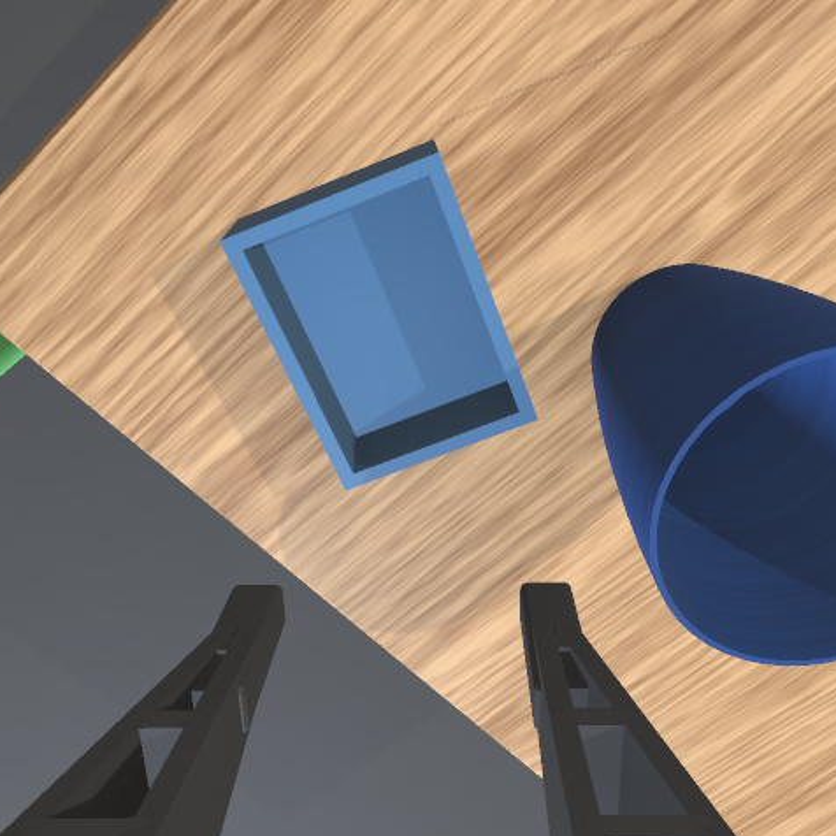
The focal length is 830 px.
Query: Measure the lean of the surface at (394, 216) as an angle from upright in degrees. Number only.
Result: 90
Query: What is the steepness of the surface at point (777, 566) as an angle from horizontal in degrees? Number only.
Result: 86
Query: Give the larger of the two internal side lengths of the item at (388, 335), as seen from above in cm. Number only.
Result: 8
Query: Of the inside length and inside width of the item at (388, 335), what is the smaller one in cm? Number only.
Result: 5
